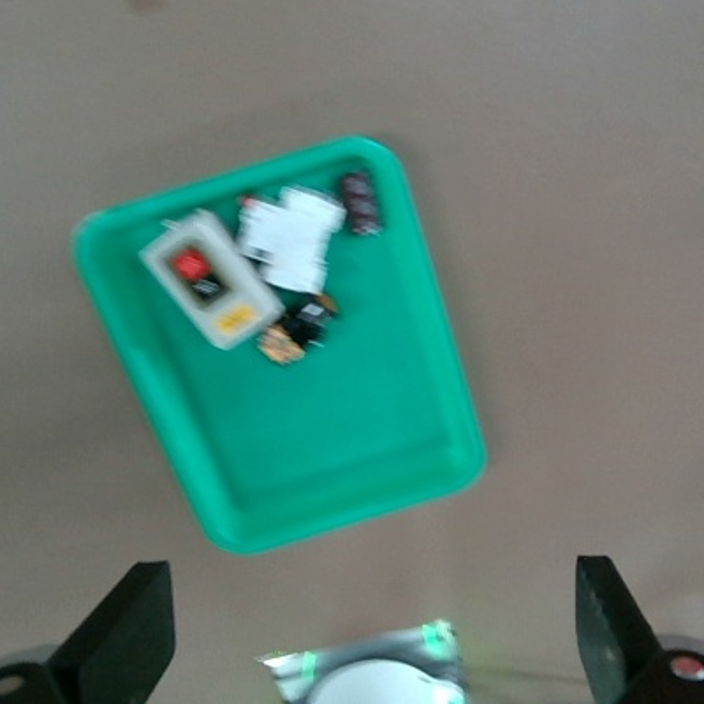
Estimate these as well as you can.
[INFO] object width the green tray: 26.6 centimeters
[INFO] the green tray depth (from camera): 63.2 centimeters
